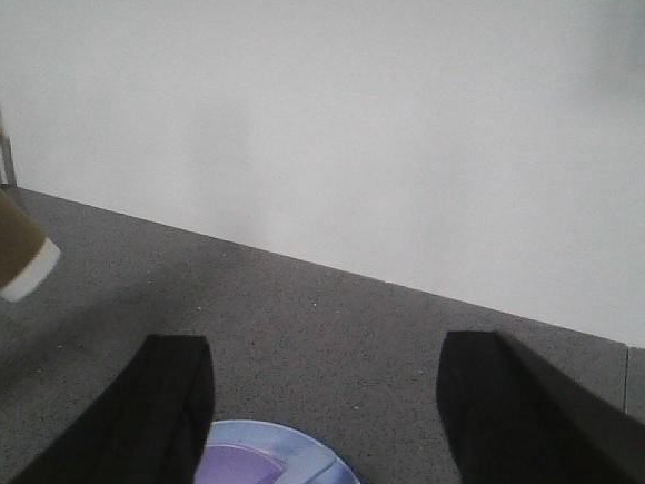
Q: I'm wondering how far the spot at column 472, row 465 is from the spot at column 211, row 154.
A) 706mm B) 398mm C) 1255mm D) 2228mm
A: A
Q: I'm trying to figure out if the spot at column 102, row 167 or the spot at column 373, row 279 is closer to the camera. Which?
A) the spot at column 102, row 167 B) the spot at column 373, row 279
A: B
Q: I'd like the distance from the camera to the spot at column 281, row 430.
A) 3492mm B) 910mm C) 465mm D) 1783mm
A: C
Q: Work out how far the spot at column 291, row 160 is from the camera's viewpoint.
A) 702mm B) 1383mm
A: A
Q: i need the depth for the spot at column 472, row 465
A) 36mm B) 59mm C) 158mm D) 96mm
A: D
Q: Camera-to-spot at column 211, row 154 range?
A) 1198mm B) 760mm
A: B
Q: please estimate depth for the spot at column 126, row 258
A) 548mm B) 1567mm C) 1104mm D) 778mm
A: D
